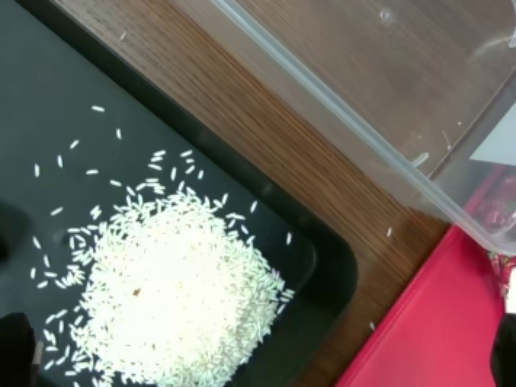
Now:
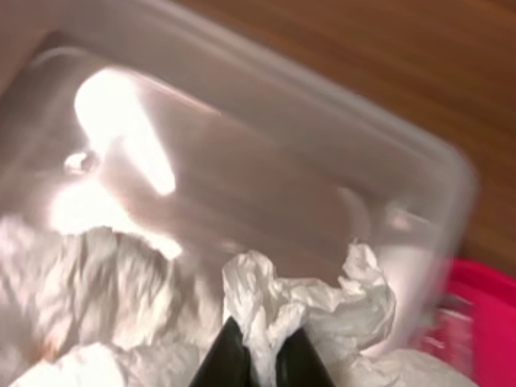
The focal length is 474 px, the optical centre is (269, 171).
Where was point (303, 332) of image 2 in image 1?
on the gripper
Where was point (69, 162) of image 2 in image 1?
out of view
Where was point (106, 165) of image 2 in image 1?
out of view
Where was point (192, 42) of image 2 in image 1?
out of view
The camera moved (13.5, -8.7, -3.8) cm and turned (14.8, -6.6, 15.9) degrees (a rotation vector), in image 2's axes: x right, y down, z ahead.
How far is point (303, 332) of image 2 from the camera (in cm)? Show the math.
Same point in image 1: it moves with the camera, so can't triangulate
Estimated depth ≈ 8.3 cm
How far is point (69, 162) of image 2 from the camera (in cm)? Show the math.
Same point in image 1: out of view, so can't triangulate
Estimated depth ≈ 34.2 cm
